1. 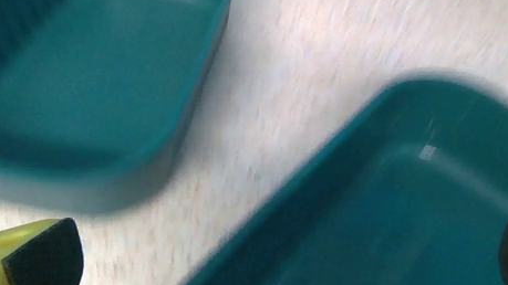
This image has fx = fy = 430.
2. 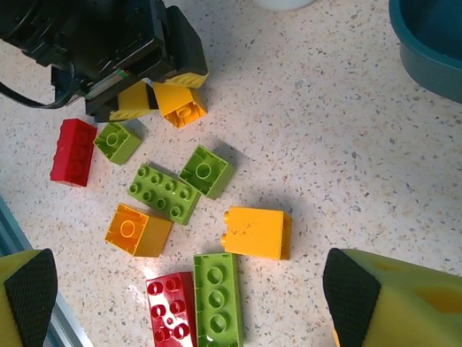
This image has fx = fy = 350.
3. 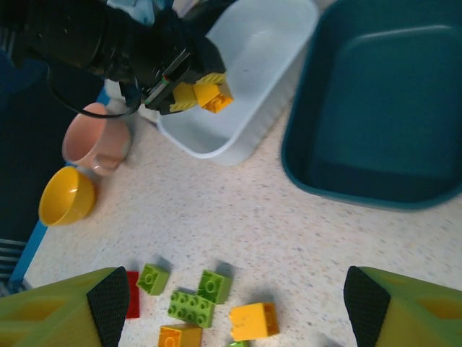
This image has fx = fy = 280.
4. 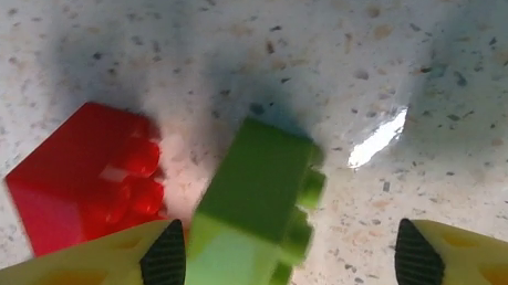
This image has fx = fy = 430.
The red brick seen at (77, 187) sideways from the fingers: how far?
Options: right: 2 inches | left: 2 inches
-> left: 2 inches
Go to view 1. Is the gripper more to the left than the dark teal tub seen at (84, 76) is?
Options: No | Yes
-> No
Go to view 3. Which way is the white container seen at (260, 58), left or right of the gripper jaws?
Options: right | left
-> right
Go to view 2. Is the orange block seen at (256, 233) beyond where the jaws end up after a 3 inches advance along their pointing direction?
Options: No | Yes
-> Yes
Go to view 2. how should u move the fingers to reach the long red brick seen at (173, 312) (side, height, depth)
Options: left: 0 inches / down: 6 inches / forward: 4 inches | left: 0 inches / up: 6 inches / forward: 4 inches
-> left: 0 inches / down: 6 inches / forward: 4 inches
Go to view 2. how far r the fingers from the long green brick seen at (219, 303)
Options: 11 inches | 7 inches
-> 7 inches
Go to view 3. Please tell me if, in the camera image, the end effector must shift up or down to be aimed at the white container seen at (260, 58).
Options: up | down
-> up
